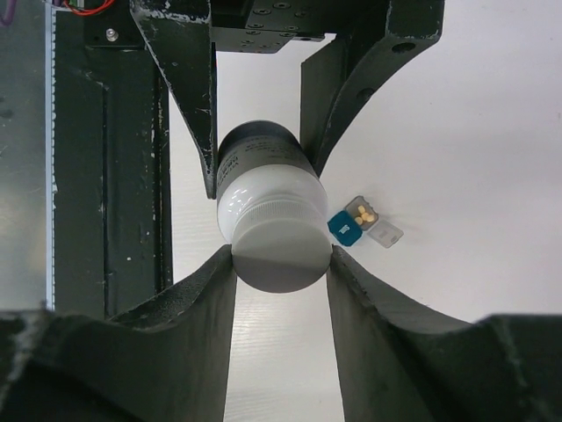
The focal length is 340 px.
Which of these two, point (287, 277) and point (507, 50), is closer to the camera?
point (287, 277)

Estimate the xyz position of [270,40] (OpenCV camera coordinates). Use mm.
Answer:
(-7, -83, 164)

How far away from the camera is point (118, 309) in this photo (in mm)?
412

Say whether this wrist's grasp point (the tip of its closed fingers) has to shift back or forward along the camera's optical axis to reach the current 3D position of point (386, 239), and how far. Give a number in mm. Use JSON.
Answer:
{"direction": "forward", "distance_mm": 244}

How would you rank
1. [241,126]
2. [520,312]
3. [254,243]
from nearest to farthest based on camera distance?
1. [254,243]
2. [241,126]
3. [520,312]

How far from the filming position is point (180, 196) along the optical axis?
42.6cm

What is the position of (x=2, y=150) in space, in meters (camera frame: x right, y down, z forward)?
(-0.339, -0.075, 0.407)

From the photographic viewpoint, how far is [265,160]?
151mm

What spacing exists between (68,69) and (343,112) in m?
0.41

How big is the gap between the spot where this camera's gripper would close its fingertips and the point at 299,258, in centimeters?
1.8

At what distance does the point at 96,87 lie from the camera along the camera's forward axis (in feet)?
1.37

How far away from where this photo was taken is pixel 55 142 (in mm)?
412

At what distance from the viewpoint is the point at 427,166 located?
0.45 m

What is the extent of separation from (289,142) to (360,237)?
0.950 feet

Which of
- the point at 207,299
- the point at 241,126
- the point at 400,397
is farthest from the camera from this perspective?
the point at 241,126

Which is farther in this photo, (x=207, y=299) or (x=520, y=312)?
(x=520, y=312)

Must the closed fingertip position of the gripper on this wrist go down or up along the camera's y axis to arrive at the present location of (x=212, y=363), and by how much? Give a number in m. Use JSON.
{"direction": "down", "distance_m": 0.026}

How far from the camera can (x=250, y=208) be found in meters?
0.14

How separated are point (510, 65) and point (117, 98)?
0.52 metres

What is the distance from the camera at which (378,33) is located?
0.11 metres

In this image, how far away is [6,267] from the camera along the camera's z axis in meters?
0.40

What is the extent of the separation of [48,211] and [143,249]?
0.399ft

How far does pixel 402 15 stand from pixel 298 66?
35.8cm

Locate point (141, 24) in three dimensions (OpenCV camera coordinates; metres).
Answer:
(-0.041, -0.054, 0.097)

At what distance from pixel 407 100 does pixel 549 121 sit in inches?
7.98

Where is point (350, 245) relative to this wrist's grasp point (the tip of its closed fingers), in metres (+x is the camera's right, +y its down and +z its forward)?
(0.081, 0.022, 0.266)
